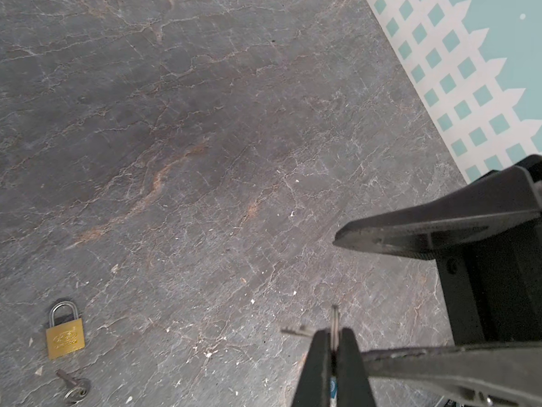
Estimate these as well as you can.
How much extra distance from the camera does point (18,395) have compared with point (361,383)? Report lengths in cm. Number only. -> 24.4
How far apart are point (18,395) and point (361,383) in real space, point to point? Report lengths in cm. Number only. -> 34.6
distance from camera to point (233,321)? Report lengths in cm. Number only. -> 37.3
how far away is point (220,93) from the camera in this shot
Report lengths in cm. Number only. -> 44.8
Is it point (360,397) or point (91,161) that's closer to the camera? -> point (360,397)
